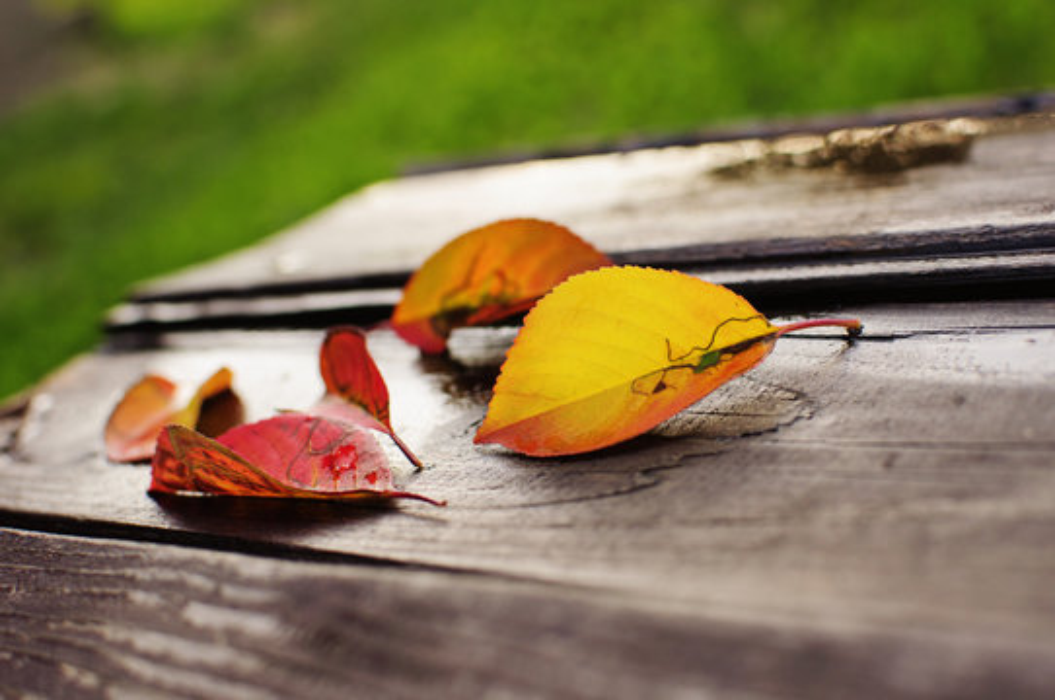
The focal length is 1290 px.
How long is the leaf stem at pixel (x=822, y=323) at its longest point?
1.7 centimetres
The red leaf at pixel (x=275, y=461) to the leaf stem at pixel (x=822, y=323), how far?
11.3 centimetres
